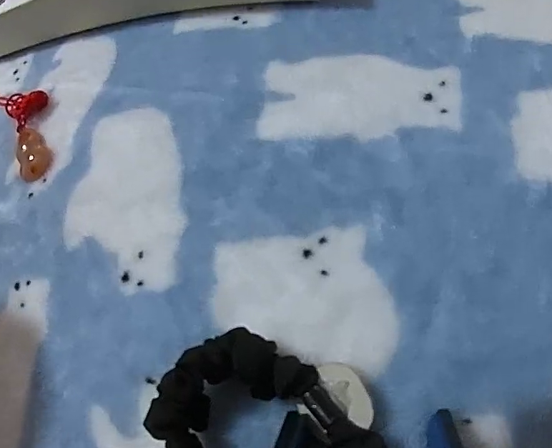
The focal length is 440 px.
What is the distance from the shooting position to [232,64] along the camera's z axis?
0.581 ft

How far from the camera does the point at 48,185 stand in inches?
6.85

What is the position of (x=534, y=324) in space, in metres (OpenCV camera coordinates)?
(0.077, 0.028, 0.113)

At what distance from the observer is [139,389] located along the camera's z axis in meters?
0.132

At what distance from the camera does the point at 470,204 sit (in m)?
0.132

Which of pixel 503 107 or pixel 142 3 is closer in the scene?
pixel 503 107

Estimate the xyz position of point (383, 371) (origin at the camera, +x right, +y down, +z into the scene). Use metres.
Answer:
(0.030, 0.042, 0.118)

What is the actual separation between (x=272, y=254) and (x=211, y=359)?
0.133 ft

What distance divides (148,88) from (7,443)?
155mm

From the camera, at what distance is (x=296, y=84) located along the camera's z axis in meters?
0.166

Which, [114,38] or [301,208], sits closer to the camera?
[301,208]

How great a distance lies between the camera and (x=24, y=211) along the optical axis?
0.565 feet

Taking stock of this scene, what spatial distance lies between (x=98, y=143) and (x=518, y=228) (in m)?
0.165

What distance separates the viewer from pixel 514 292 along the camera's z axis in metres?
0.118

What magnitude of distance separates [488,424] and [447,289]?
0.043m

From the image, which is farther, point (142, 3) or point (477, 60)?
point (142, 3)

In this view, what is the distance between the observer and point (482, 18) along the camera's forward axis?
165 millimetres
